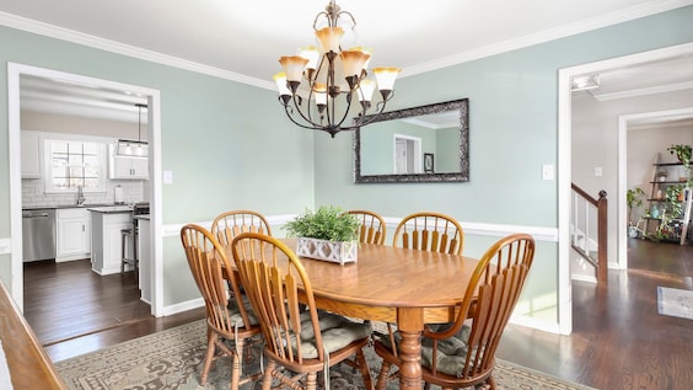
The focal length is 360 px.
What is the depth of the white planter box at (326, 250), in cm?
194.7
